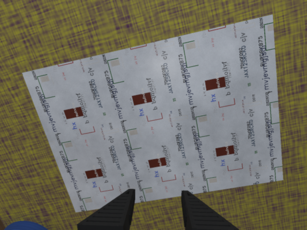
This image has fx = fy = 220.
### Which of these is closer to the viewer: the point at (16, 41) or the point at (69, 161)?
the point at (16, 41)

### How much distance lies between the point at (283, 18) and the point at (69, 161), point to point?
0.313 m

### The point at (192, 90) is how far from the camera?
0.271 m

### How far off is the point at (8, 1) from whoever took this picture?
0.251 m

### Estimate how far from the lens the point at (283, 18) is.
0.244 m

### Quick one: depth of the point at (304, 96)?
0.268 m

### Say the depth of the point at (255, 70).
0.261 m

